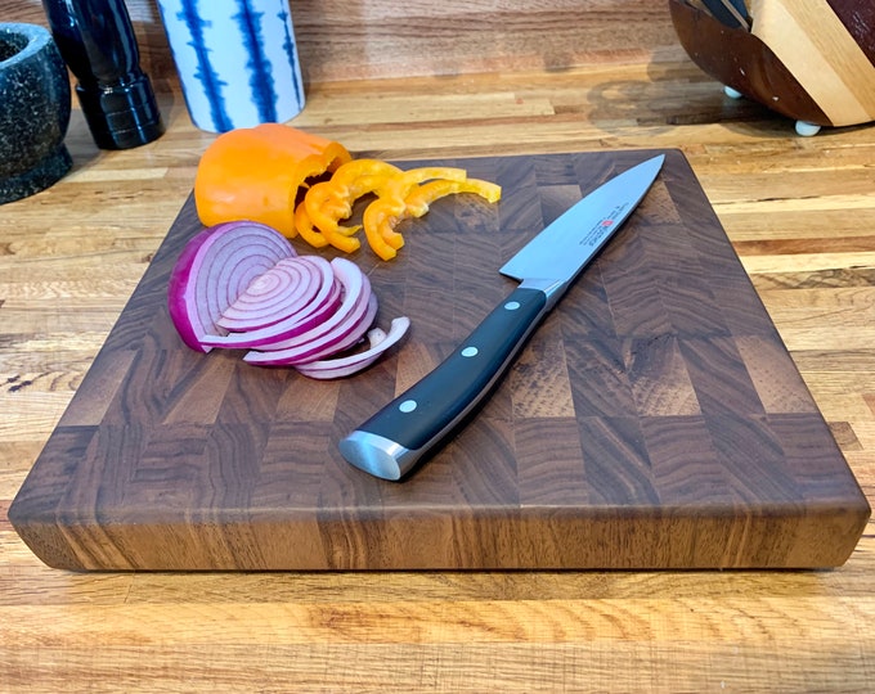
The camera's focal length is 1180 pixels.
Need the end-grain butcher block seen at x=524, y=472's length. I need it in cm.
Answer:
34.1 cm
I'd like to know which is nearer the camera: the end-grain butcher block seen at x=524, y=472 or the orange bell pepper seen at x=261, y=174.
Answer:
The end-grain butcher block
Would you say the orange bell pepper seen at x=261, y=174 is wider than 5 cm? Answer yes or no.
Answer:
Yes
